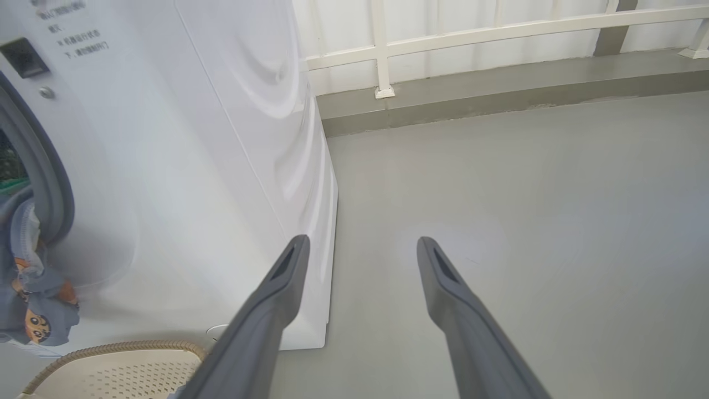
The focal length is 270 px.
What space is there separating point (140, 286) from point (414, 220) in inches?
19.88

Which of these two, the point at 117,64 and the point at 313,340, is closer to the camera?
the point at 117,64

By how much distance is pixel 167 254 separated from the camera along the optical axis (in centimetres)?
26.0

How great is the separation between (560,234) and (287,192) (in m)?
0.532

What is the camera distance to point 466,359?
0.210 ft

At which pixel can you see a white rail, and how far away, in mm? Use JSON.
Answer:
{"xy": [381, 49], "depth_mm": 850}

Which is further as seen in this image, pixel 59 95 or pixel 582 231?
pixel 582 231

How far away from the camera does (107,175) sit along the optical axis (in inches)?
8.75

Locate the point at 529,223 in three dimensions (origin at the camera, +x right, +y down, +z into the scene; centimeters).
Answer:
(36.9, 4.7, 56.5)

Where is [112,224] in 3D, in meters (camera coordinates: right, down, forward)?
(-0.235, 0.022, 0.260)

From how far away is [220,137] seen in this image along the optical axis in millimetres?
207

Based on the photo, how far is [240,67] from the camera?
246 mm

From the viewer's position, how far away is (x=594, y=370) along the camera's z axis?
0.357m

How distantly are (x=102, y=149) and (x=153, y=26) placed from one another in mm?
113

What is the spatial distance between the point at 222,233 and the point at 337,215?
1.482 ft

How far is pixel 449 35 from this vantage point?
0.836 metres

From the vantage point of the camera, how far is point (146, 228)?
23.7 centimetres

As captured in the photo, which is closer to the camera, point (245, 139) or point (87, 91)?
point (87, 91)
